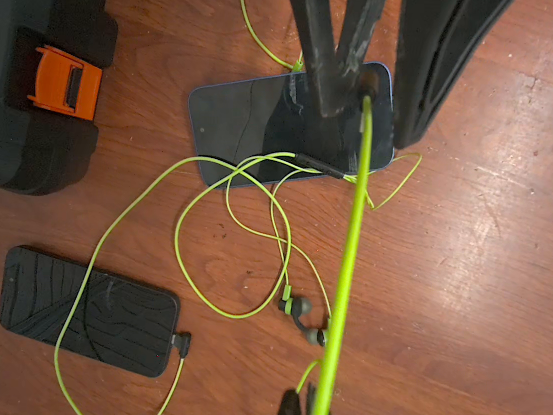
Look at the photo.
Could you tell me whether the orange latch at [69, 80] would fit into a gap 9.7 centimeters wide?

yes

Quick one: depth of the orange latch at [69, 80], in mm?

about 219 millimeters

